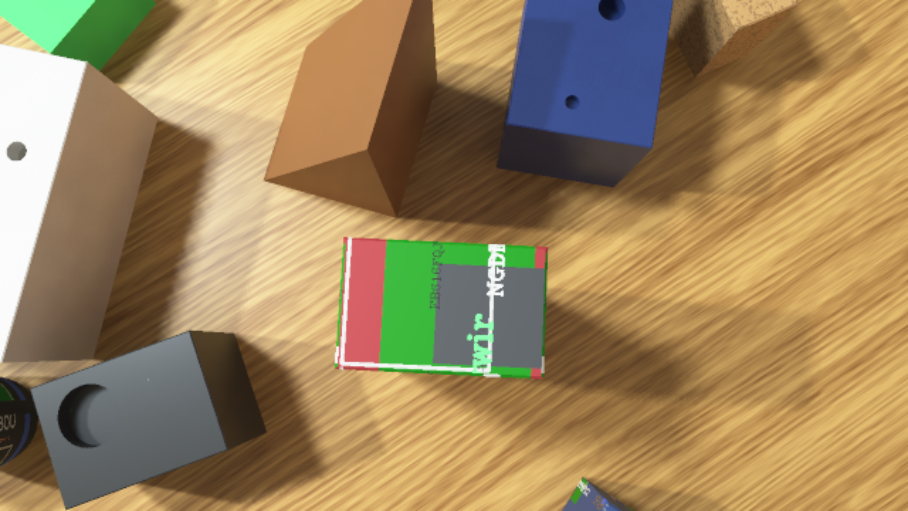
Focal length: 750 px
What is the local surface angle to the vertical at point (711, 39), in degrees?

About 0 deg.

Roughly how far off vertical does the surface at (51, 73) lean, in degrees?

About 90 deg.

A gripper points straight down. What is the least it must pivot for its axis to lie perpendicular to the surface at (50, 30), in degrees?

About 0 deg.

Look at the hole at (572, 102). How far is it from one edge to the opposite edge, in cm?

About 0.6cm.

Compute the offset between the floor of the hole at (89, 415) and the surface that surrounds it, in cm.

About 0.8cm.

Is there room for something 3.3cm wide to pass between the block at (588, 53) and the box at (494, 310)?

Yes.

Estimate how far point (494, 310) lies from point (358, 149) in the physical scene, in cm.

About 6.8cm.

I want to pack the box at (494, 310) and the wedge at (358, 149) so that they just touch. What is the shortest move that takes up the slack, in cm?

About 2.8cm.

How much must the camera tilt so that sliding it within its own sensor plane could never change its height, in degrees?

About 7 deg.

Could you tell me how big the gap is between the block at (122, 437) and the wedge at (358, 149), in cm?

About 7.2cm.

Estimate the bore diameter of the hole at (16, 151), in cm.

About 0.8cm.

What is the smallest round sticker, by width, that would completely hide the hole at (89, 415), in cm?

About 2.4cm.

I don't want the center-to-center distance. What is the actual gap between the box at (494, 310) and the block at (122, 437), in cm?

About 5.8cm.

